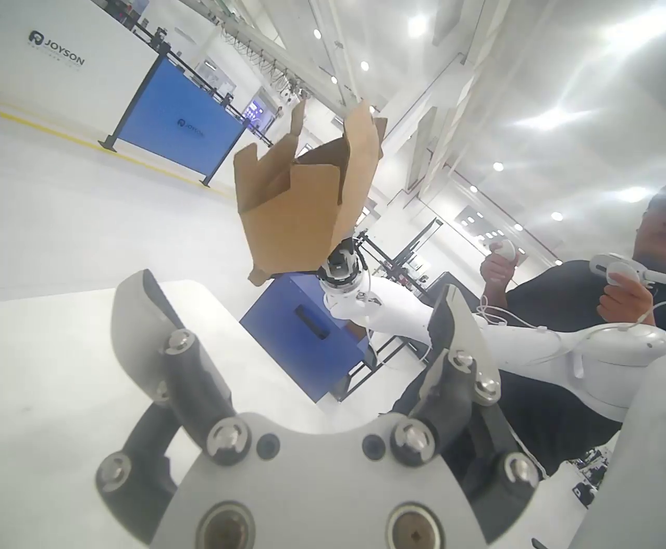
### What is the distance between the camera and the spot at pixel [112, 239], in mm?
1531 millimeters

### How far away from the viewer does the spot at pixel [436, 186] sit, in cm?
676 centimeters

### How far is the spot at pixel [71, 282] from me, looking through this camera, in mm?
1119 millimeters

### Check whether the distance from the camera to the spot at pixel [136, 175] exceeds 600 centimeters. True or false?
false

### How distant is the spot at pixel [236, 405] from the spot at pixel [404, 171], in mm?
7149 millimeters

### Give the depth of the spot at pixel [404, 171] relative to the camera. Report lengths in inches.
261 inches

